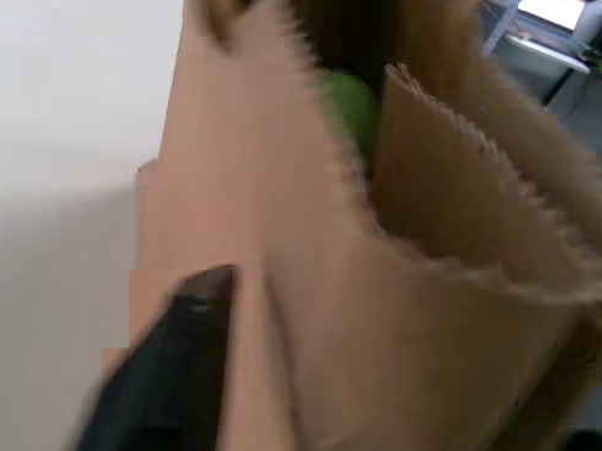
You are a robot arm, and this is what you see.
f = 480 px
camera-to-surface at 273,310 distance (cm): 8
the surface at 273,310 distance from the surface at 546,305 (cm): 4
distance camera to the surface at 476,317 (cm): 6
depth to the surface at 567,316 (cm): 6
